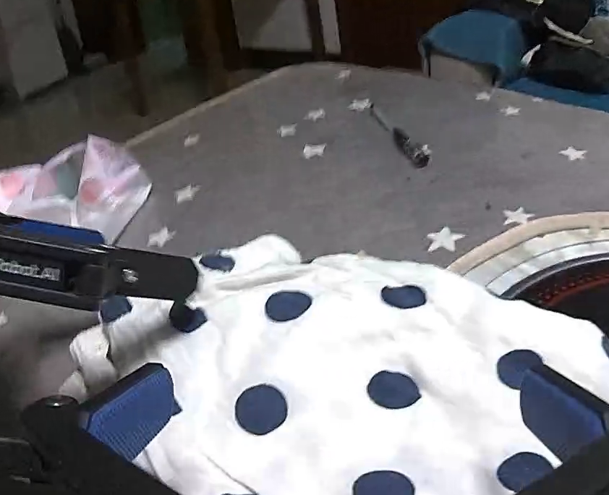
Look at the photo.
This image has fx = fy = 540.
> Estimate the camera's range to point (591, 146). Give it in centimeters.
About 44.5 cm
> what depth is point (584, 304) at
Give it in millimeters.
About 294 mm
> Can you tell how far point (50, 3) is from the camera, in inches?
About 154.2 in
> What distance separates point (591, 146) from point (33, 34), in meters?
About 4.554 m
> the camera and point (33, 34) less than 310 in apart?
Yep
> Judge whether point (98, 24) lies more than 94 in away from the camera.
Yep
